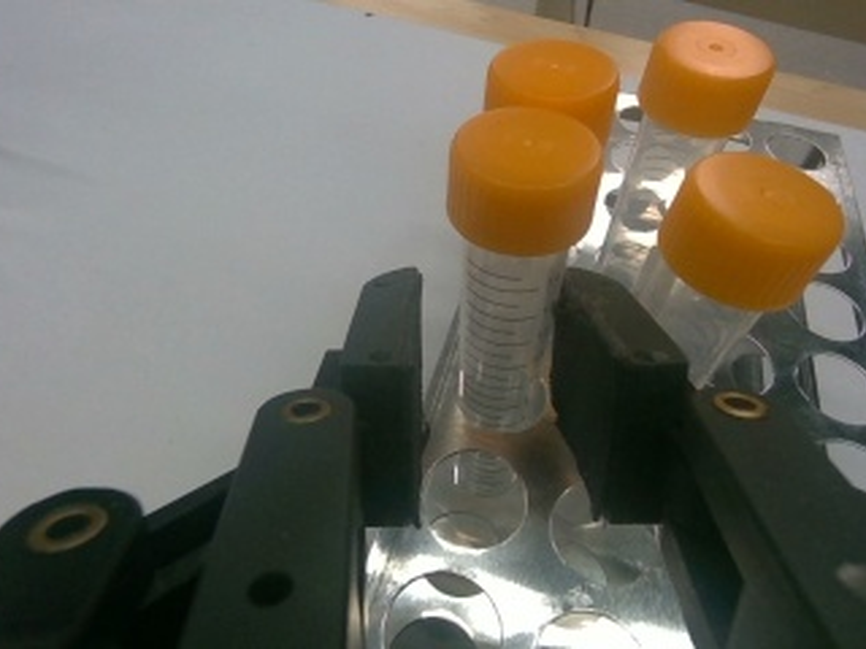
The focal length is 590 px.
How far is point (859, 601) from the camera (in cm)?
4.5
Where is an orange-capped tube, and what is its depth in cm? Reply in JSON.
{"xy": [523, 150], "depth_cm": 7.3}
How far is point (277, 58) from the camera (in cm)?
33.9
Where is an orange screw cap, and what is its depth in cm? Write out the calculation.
Location: (707, 74)
Opposite edges: (653, 52), (757, 104)
Size in pixels = √((757 − 653)² + (104 − 52)²) = 116 px
True size ≈ 2.0 cm
Depth = focal length × true size / size in pixels = 590 × 2.0 / 116 = 10.2 cm
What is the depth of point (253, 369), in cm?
20.7
